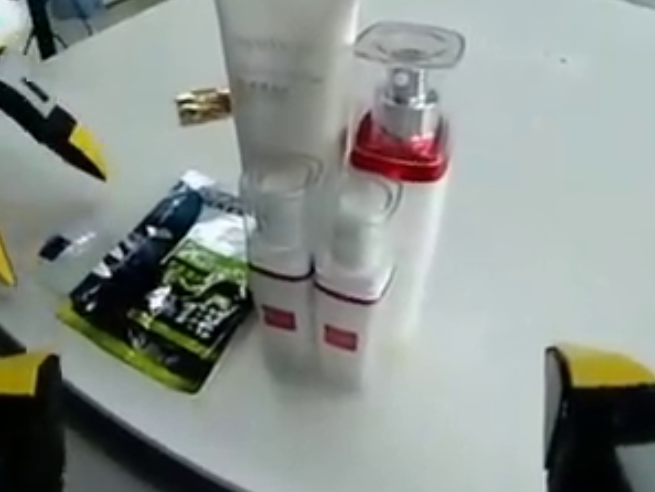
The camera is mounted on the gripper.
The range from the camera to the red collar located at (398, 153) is 166 millimeters.
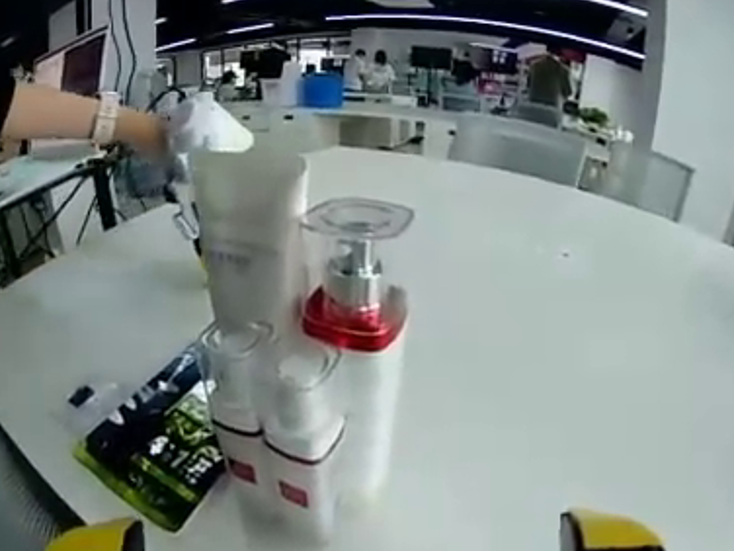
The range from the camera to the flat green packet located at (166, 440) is 237 millimeters.
